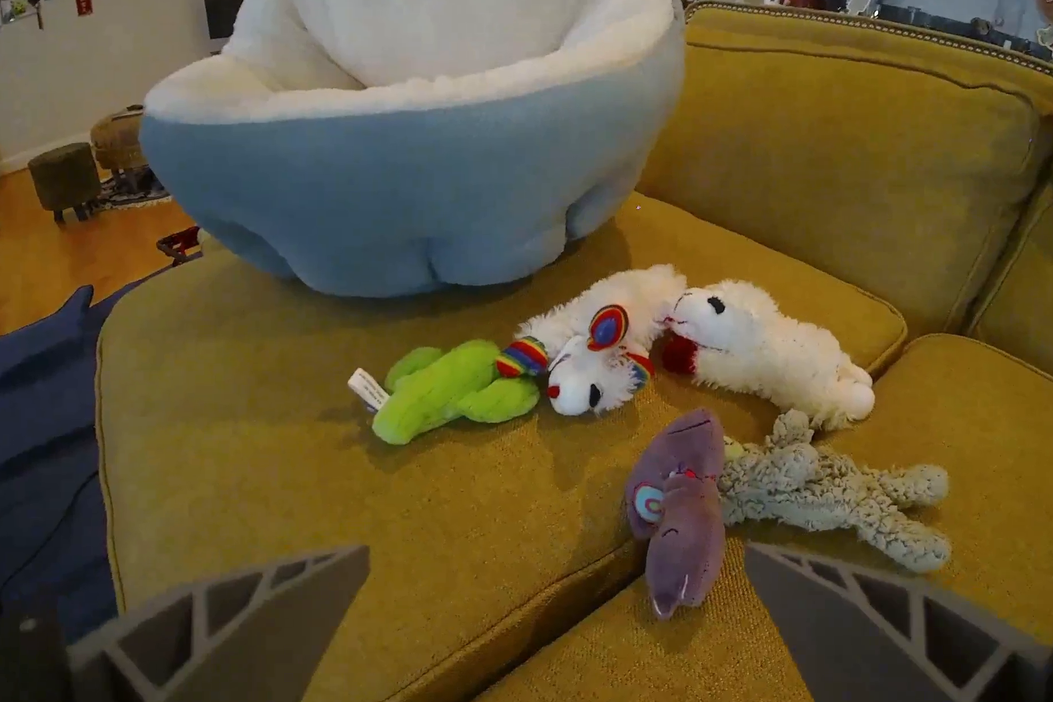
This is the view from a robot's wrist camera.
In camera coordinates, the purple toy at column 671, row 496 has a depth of 0.285m.
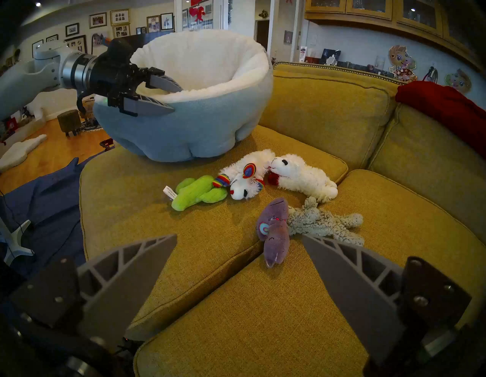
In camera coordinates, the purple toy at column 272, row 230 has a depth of 0.279m.
